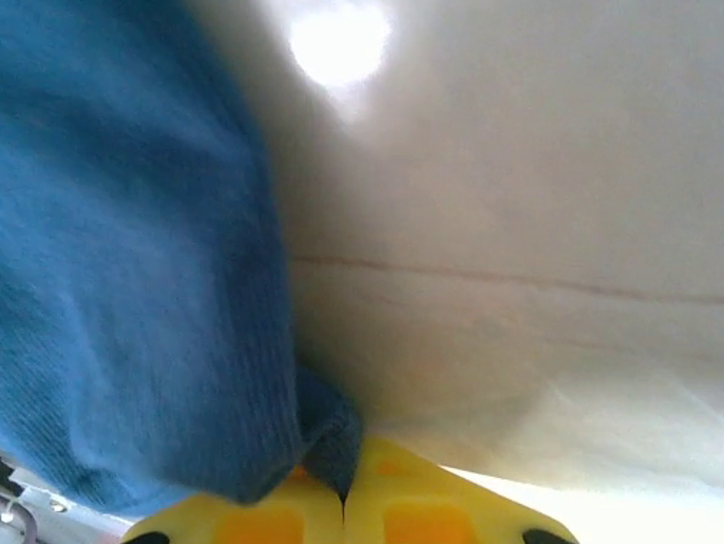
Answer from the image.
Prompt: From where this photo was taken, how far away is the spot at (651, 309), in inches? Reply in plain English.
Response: The range from the camera to the spot at (651, 309) is 2.0 inches.

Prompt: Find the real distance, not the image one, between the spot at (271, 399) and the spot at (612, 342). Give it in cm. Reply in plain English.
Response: The distance separating the spot at (271, 399) and the spot at (612, 342) is roughly 3.8 centimetres.

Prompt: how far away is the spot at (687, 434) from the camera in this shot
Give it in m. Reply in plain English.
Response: Measured from the camera, the spot at (687, 434) is 0.065 metres away.

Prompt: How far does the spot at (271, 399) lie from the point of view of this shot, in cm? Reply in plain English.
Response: The spot at (271, 399) has a depth from the camera of 6.7 centimetres.

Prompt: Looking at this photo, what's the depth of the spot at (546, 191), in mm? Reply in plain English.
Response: The distance between the lens and the spot at (546, 191) is 46 millimetres.

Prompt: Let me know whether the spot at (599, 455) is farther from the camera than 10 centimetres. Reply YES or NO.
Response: NO

